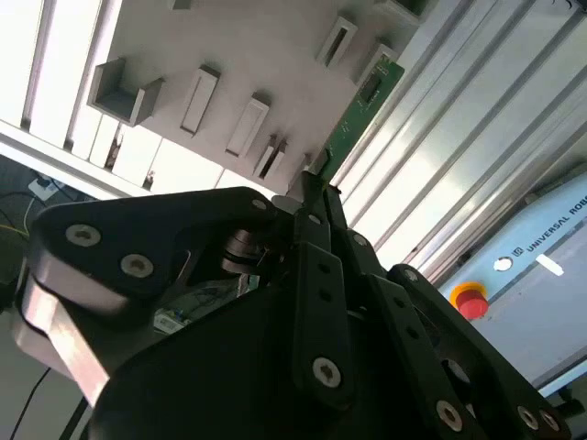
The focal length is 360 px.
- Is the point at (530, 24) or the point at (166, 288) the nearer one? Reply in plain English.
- The point at (166, 288) is closer.
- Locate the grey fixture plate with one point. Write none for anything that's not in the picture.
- (249, 47)
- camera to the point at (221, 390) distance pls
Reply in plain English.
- 0.06 meters or so.
